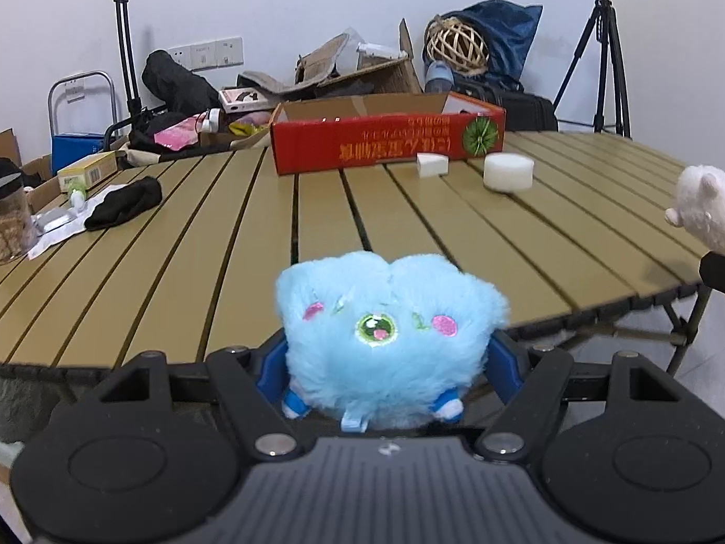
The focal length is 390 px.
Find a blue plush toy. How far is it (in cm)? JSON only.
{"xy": [386, 345], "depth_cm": 11.3}
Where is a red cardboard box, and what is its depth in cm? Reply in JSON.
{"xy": [325, 134], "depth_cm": 49.1}
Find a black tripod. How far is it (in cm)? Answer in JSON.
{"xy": [603, 16], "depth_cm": 96.3}
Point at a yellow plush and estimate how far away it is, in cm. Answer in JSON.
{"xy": [716, 209], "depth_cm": 17.9}
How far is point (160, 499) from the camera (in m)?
0.04
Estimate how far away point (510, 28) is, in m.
1.03
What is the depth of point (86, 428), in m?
0.05
